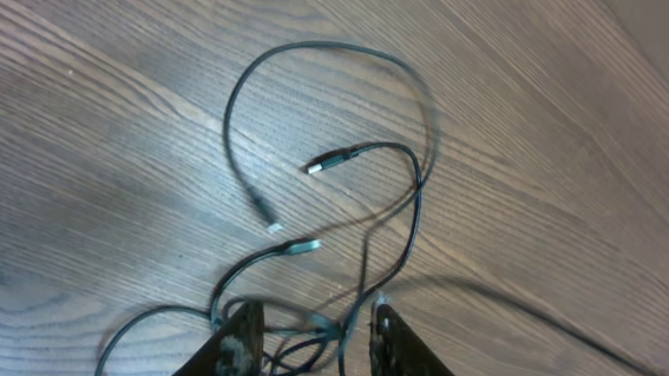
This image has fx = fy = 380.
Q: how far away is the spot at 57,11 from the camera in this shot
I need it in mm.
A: 245 millimeters.
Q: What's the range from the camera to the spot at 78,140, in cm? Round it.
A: 26 centimeters.
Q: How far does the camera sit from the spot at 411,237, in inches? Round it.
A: 15 inches.
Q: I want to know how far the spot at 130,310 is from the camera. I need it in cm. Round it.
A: 28 centimeters.
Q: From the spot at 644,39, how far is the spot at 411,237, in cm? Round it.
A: 44 centimeters.
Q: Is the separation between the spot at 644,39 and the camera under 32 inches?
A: Yes.
